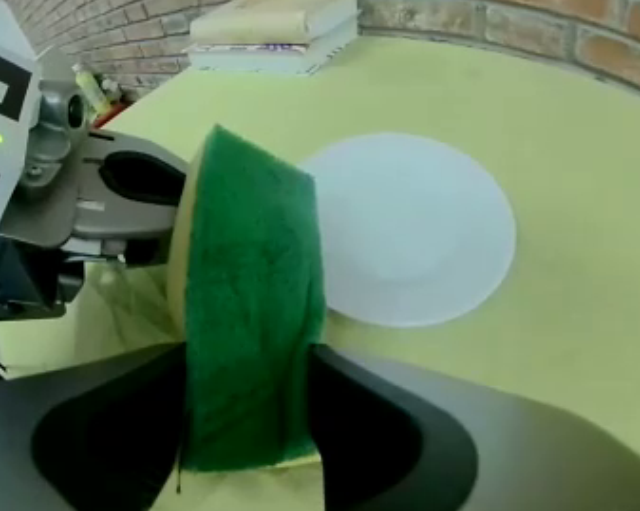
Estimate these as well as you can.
The distance between the camera and the sponge near (x=249, y=274) comes out to 4 in.
From where the picture was taken, point (x=359, y=209) is about 8 in away.
The depth of the plate near (x=403, y=228) is 7 in.
